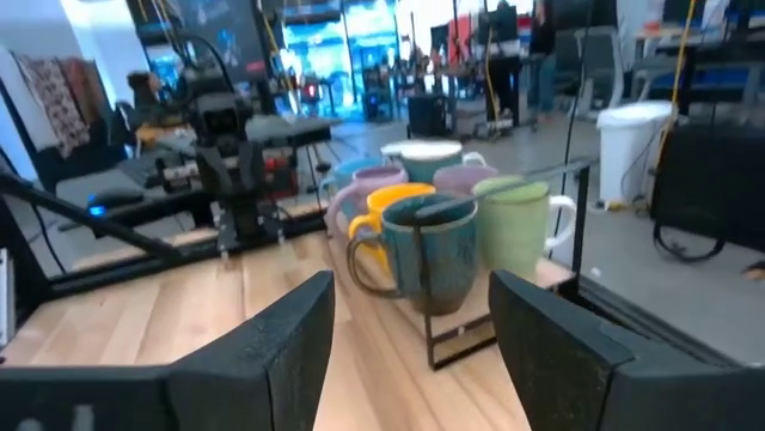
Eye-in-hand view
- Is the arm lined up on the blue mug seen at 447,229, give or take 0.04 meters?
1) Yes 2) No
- 2) No
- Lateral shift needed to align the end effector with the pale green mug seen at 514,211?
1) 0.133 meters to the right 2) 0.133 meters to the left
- 1) 0.133 meters to the right
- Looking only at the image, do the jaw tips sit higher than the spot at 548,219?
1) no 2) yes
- 1) no
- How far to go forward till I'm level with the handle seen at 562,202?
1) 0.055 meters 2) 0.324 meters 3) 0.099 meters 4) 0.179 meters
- 2) 0.324 meters
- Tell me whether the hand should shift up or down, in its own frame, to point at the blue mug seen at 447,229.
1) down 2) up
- 1) down
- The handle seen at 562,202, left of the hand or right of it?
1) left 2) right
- 2) right
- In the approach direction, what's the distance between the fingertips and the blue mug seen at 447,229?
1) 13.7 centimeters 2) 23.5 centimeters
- 2) 23.5 centimeters
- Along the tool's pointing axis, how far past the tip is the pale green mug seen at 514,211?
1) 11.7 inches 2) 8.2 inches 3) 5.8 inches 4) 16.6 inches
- 1) 11.7 inches
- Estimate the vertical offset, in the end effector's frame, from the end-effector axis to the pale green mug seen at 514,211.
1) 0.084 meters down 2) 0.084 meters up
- 1) 0.084 meters down
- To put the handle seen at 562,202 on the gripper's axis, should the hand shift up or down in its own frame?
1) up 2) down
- 2) down
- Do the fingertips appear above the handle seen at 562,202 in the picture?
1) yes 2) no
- 2) no
